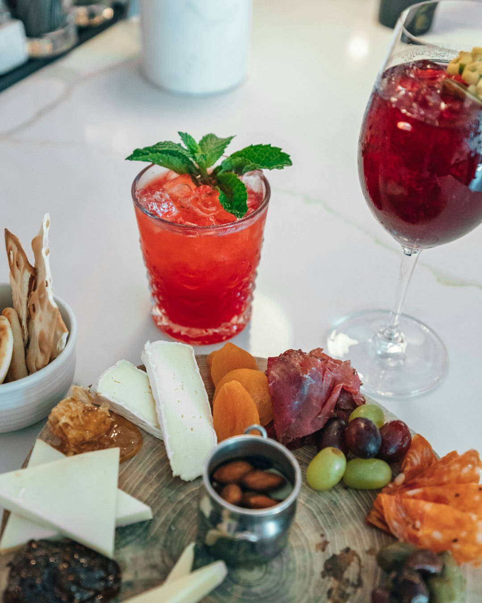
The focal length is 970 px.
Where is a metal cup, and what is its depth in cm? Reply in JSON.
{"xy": [239, 521], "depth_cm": 45.5}
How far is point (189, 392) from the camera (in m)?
0.55
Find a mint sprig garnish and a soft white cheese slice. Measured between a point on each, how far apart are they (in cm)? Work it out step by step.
Mint sprig garnish: at (208, 158), depth ~ 59.0 cm
Soft white cheese slice: at (180, 405), depth ~ 53.8 cm
Offset in the image plane ~ 14.4 cm
Depth offset = 59.0 - 53.8 = 5.2 cm
Straight-line distance = sqrt(offset in the image plane**2 + depth offset**2) = sqrt(14.4**2 + 5.2**2) = 15.3 cm
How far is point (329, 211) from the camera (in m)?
0.76
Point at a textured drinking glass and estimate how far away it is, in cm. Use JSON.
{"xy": [199, 270], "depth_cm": 58.6}
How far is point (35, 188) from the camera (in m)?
0.76
